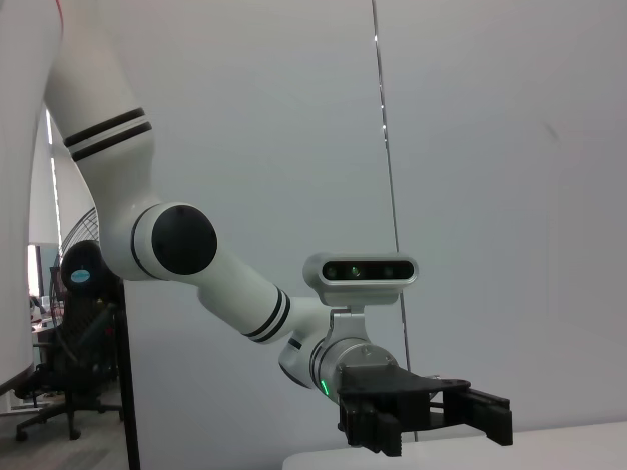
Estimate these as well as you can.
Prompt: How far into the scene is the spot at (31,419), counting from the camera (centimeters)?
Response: Roughly 277 centimeters from the viewpoint.

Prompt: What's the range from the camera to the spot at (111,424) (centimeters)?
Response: 272 centimeters from the camera.

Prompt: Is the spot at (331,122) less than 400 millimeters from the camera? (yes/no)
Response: no

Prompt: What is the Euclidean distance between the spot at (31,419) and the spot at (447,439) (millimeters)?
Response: ~2459 millimeters

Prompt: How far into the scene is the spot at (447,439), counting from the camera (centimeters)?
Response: 86 centimeters, roughly.

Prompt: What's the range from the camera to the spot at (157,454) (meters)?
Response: The depth is 0.86 meters.

